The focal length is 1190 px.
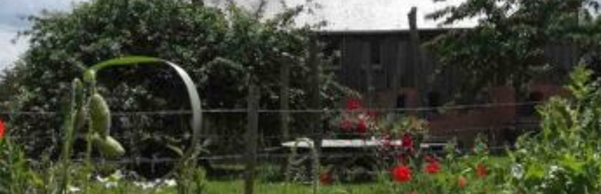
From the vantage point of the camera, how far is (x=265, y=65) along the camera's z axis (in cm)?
1534

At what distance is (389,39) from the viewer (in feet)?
92.9

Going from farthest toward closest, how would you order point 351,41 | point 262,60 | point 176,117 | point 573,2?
point 351,41 > point 573,2 > point 262,60 > point 176,117

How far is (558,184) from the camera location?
3179mm

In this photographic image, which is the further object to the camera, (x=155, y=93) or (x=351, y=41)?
(x=351, y=41)

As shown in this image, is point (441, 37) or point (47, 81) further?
point (441, 37)

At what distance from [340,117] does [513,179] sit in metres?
10.9

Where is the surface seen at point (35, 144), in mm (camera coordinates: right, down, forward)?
(-2498, 446, 11066)

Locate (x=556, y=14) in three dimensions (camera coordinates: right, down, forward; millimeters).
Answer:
(4959, -1593, 23392)

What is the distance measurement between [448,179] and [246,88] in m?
10.2

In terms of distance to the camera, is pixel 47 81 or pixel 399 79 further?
pixel 399 79

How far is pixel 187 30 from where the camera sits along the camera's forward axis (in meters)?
15.1

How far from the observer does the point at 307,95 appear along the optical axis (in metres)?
15.5

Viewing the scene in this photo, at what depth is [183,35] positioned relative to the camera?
49.5 ft

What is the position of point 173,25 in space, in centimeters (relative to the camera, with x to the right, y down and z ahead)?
(-161, -91, 1495)

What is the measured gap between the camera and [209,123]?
1299 cm

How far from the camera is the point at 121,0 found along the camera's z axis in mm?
14796

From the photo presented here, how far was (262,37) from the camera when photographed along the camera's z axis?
603 inches

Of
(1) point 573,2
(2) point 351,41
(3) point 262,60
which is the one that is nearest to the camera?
(3) point 262,60

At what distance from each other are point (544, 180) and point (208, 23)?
12.0 meters

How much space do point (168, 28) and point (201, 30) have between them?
0.44 meters

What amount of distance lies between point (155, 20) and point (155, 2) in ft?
0.74

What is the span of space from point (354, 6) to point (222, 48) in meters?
13.9
